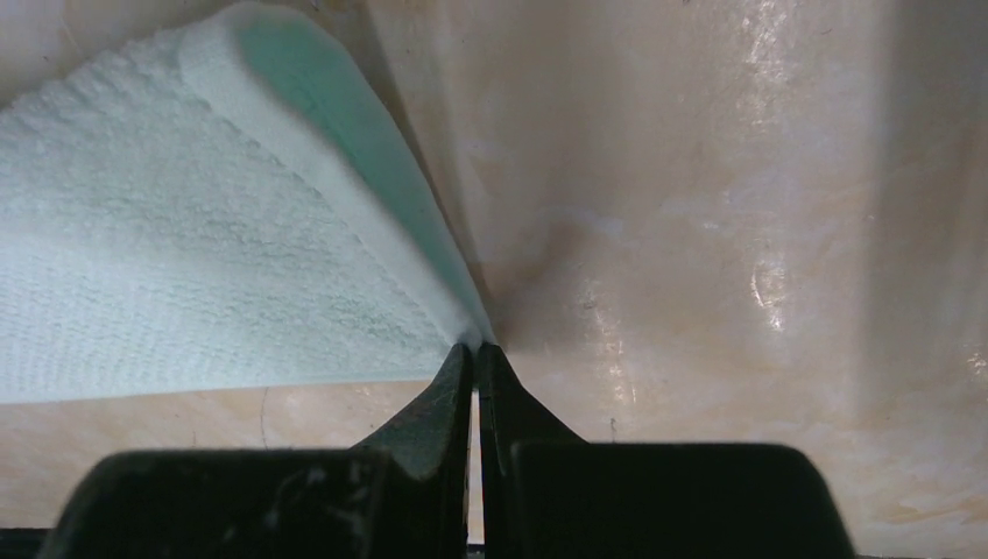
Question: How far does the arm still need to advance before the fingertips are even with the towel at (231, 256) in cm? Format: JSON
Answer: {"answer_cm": 1.8}

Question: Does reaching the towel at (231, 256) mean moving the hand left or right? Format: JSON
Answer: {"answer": "left"}

